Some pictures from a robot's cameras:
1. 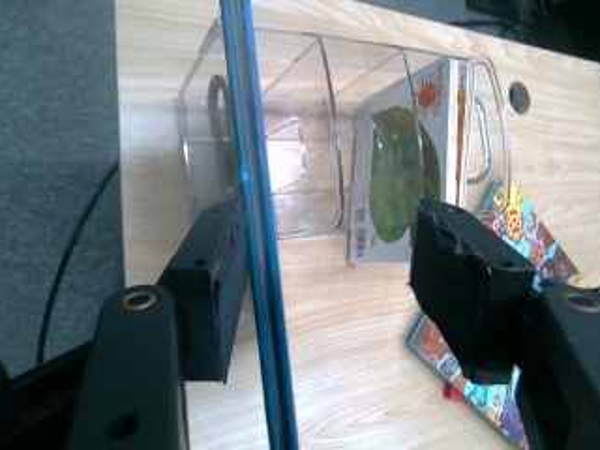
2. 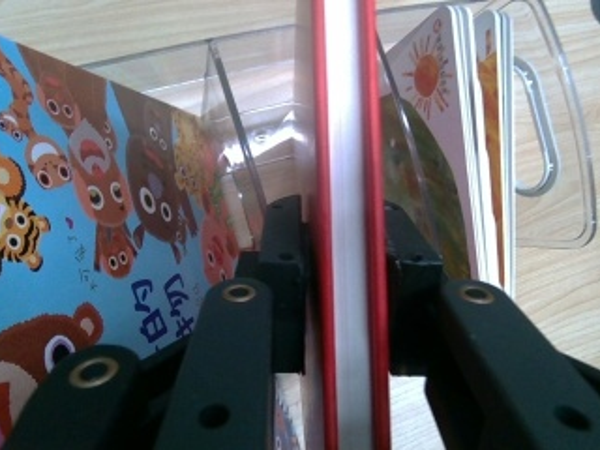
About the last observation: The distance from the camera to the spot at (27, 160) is 10.9 cm.
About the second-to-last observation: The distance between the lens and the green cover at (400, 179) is 37.6 cm.
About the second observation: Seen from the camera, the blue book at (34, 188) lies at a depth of 10.9 cm.
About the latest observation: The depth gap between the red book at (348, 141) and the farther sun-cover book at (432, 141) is 14.6 cm.
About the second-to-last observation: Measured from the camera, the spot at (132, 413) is 4.8 cm away.
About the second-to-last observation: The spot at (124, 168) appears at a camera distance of 34.4 cm.
